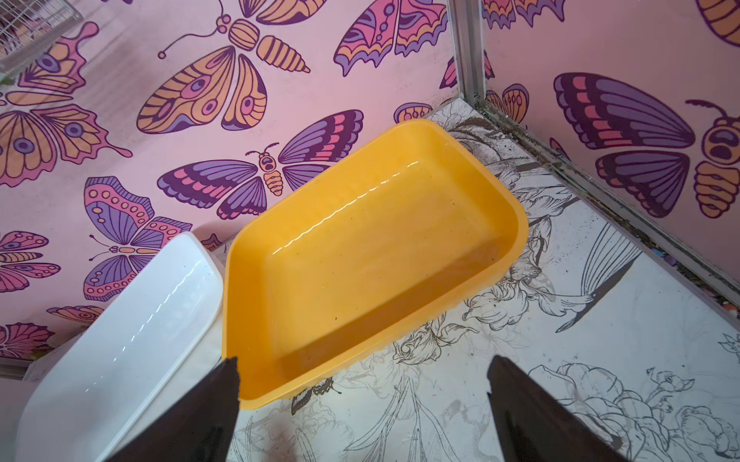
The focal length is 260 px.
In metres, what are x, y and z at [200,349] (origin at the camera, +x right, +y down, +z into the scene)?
(-0.260, 0.182, 0.415)

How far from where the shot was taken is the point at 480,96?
19.12 inches

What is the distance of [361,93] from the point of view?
452mm

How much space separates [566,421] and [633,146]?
330mm

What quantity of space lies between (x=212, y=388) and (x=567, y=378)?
10.79 inches

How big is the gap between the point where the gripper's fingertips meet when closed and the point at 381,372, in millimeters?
217

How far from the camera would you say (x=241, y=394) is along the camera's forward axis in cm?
27.1

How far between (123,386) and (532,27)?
79.1 cm

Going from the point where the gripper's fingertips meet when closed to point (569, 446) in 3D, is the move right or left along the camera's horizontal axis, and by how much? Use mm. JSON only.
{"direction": "right", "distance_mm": 48}

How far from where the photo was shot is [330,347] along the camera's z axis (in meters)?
0.324

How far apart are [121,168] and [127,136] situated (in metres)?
0.059

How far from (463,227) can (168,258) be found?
0.516 metres

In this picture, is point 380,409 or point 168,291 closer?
point 380,409

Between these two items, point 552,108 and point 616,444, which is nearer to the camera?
point 616,444

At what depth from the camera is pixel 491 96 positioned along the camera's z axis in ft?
1.554

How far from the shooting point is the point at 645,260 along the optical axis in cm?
24.0

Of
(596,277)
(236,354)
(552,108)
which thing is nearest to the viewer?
(596,277)

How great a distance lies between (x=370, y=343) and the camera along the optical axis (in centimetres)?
23.6

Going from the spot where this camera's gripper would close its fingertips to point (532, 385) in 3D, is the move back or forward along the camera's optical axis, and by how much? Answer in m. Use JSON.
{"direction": "back", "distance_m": 0.019}

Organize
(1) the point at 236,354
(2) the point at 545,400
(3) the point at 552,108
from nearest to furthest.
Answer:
(2) the point at 545,400 < (1) the point at 236,354 < (3) the point at 552,108

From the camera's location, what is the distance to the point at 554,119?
35.5 cm

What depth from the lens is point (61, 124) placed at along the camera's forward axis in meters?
0.366

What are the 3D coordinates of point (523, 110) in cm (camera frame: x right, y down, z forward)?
(25.0, -17.0, 40.7)

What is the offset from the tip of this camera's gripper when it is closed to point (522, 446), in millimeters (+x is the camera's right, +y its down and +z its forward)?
(49, 13, -15)

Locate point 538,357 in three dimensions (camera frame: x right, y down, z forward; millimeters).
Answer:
(160, 112, 238)

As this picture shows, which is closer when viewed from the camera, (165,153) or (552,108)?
(552,108)

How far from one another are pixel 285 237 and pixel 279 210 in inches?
1.93
